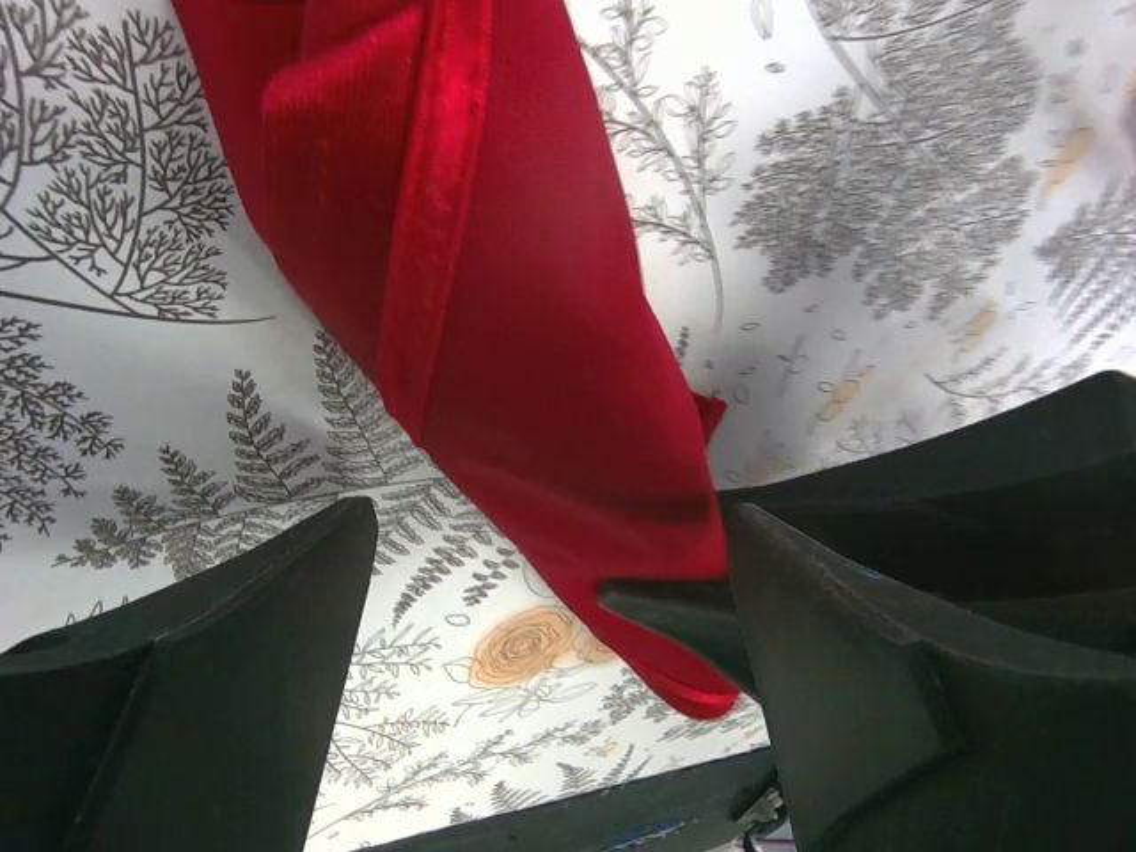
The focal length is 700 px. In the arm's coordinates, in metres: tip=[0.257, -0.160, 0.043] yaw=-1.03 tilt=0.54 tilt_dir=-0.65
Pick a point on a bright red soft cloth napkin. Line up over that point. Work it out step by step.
Bright red soft cloth napkin: pixel (416, 142)
Where the gripper would land: (537, 503)
Error right in the picture ≈ -0.016 m
Error up in the picture ≈ 0.078 m
Picture right, in the arm's axes = (cos(yaw), sin(yaw)) = (cos(-1.03), sin(-1.03)) = (0.515, -0.857)
Picture up, in the arm's axes = (-sin(yaw), cos(yaw)) = (0.857, 0.515)
Move = error right * picture right + error up * picture up = -0.016 * (0.515, -0.857) + 0.078 * (0.857, 0.515) = (0.059, 0.054) m
Target = tip + move = (0.257, -0.160) + (0.059, 0.054) = (0.316, -0.106) m
Distance to move = sqrt(0.059^2 + 0.054^2) = 0.080 m
Lined up already (within 0.02 m)? 0.080 >= 0.02, so no
